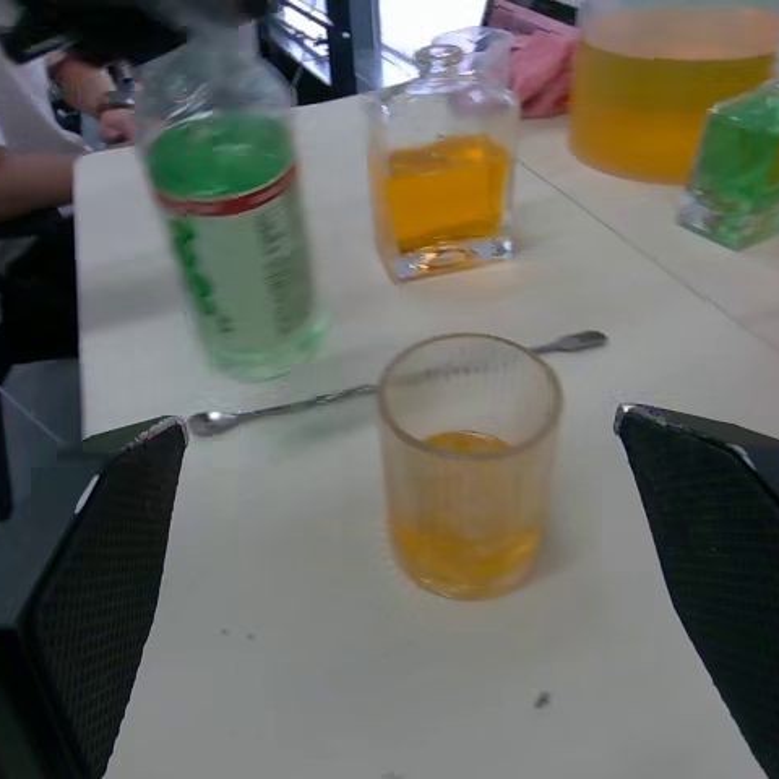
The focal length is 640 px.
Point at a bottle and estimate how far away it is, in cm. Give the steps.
Location: (218, 150)
Endpoints: (161, 211), (299, 190)
Size in the image = sqrt((299 - 161)**2 + (211 - 190)**2) = 140 px
True size ~ 6.5 cm
Distance from the camera = focal length * true size / size in the image = 640 * 6.5 / 140 = 29.7 cm
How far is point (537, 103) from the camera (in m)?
0.645
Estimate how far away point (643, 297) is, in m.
0.416
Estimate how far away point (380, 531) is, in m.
0.305
